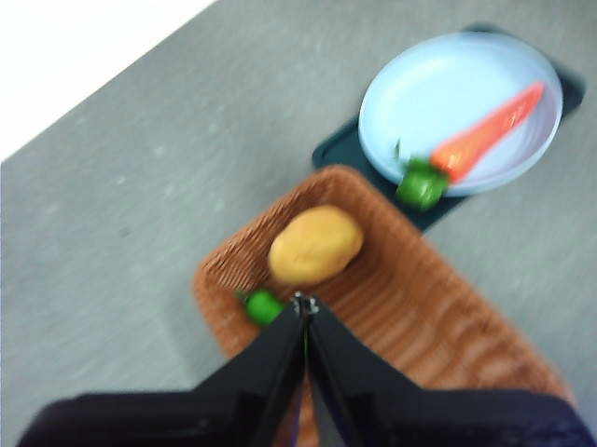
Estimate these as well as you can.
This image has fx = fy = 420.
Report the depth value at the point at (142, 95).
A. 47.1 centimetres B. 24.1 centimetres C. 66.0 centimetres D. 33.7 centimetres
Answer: C
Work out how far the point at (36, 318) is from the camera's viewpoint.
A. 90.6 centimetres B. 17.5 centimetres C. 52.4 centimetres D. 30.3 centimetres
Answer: C
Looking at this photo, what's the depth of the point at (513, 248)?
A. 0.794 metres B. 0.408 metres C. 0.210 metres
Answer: B
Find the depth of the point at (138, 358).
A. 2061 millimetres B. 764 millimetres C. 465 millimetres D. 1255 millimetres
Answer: C
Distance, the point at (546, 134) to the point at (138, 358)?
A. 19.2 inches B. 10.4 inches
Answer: A
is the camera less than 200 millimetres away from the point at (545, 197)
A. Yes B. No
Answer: B
